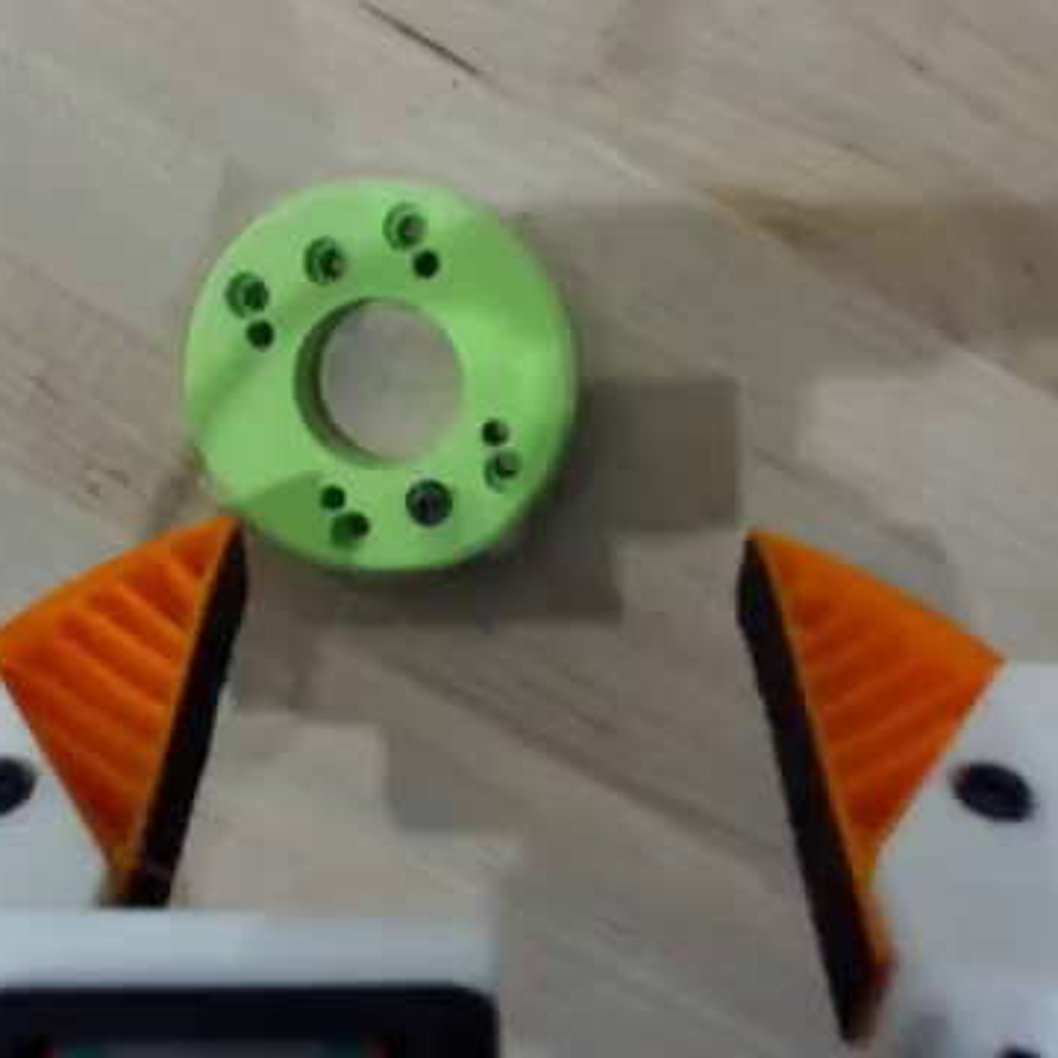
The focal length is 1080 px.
I need the width of the lime-green disc at (371,239). 86mm wide.
Estimate how far from the lens the lime-green disc at (371,239) is. Maybe 232mm.
